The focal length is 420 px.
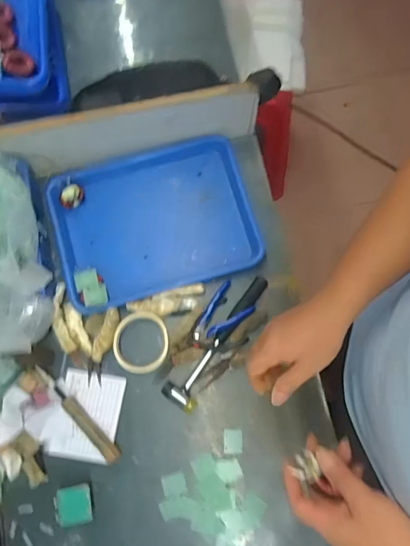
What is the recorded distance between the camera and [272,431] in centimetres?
65.7

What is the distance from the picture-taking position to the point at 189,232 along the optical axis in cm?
74.4

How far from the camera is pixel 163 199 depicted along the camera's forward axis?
75.4cm

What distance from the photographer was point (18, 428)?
2.096 ft

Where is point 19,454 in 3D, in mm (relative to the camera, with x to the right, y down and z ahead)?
(-287, 284, 641)

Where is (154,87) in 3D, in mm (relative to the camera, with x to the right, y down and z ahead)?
(-85, -313, 728)

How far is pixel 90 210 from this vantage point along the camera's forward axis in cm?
74.4

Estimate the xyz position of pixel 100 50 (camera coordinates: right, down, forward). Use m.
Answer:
(-0.213, -0.453, 0.888)

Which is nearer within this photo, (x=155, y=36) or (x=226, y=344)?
(x=226, y=344)

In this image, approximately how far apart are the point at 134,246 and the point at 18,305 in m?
0.225

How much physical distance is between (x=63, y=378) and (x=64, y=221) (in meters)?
0.268

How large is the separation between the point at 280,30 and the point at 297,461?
111.4 centimetres

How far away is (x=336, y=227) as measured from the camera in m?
1.976

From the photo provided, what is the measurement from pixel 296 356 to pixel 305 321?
42 mm

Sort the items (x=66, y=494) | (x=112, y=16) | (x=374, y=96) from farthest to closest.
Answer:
1. (x=374, y=96)
2. (x=112, y=16)
3. (x=66, y=494)

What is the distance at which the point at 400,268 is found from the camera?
0.410 m

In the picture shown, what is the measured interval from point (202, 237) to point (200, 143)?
0.555 feet

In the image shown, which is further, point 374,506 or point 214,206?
point 214,206

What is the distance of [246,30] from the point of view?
1.119 meters

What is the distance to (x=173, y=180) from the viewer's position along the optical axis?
75.9 cm

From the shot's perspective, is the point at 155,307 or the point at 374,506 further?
the point at 155,307

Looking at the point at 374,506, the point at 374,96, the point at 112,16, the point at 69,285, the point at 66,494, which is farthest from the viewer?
the point at 374,96

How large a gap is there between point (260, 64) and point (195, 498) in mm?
1036
